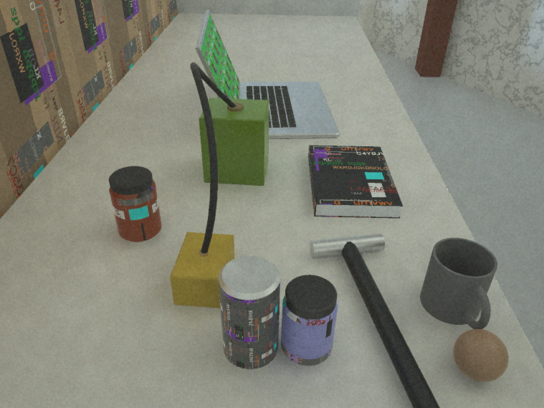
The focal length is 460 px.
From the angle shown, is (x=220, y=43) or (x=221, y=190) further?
(x=220, y=43)

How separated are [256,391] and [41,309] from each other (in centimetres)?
30.8

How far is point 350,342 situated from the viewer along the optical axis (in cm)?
56.4

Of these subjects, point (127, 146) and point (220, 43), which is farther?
point (220, 43)

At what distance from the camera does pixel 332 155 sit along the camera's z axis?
2.967 ft

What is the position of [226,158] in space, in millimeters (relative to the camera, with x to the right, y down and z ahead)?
(-83, -82, 830)

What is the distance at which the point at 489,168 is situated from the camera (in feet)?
7.126

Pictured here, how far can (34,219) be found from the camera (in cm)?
76.3

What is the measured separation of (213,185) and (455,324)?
35.5 cm

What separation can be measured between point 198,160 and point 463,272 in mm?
545

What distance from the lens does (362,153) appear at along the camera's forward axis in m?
0.916

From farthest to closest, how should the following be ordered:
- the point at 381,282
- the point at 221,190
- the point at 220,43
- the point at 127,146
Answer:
the point at 220,43, the point at 127,146, the point at 221,190, the point at 381,282

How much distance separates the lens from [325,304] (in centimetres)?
48.9

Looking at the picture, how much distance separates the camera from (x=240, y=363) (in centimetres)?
52.1

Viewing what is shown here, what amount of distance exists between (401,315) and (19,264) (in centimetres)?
54.7

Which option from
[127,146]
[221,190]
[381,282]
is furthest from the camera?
[127,146]

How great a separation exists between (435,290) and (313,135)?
521mm

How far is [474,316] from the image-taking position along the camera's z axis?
0.588m

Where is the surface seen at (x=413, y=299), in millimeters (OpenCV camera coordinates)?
(193, 130, 625)

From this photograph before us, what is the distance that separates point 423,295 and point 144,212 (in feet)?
1.359

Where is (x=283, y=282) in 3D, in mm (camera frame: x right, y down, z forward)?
(16, 111, 648)

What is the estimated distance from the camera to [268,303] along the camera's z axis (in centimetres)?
47.4
